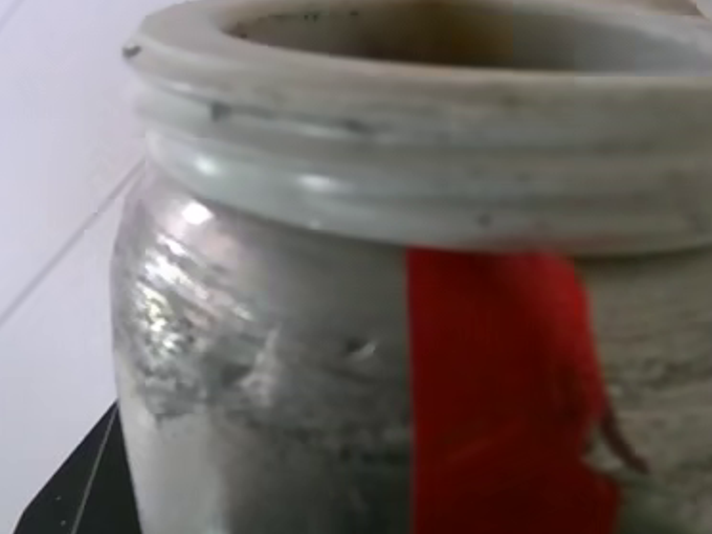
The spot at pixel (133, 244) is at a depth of 6.0 centimetres.
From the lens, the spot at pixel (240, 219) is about 5.8 centimetres away.
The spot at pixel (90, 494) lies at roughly 6.5 centimetres from the camera.
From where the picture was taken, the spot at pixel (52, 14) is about 75.2 centimetres away.
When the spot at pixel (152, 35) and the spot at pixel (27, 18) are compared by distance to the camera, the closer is the spot at pixel (152, 35).
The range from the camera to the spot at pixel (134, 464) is 5.9 centimetres.
